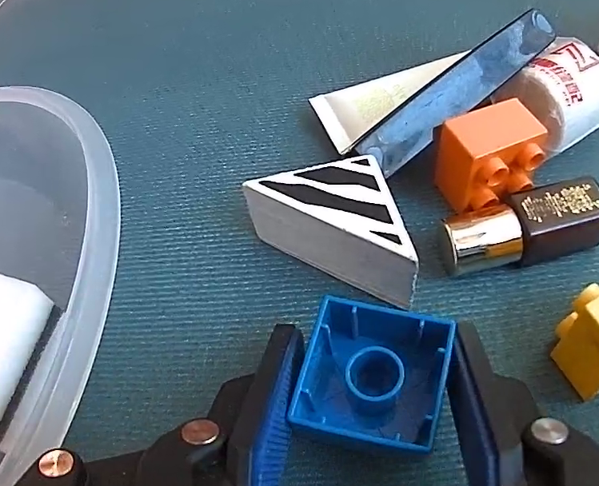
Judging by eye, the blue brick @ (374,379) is 4.3 inches from the camera.
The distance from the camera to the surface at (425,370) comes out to 4.3 inches.
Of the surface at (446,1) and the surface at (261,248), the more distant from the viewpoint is the surface at (446,1).
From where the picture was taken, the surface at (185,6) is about 11.5 inches away.
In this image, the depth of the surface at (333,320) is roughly 4.5 inches.
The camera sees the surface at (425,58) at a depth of 8.8 inches.
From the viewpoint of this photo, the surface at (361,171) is 5.6 inches away.
